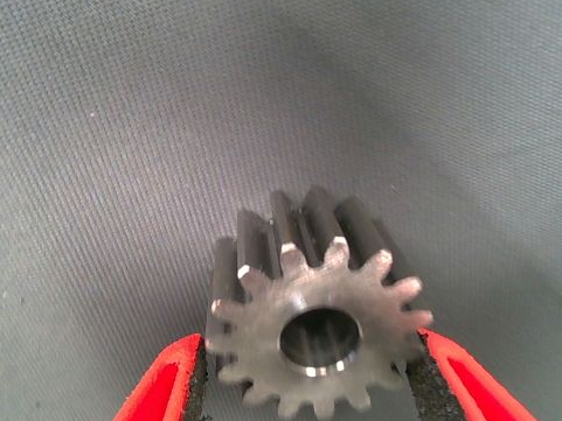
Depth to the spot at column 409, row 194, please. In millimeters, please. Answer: 97
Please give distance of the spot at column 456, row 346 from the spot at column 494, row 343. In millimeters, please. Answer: 42
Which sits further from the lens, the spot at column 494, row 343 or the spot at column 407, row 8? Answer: spot at column 494, row 343
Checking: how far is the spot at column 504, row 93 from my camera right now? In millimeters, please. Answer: 90
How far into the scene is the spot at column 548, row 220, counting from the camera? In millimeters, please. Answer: 102
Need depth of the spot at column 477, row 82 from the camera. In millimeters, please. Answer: 89
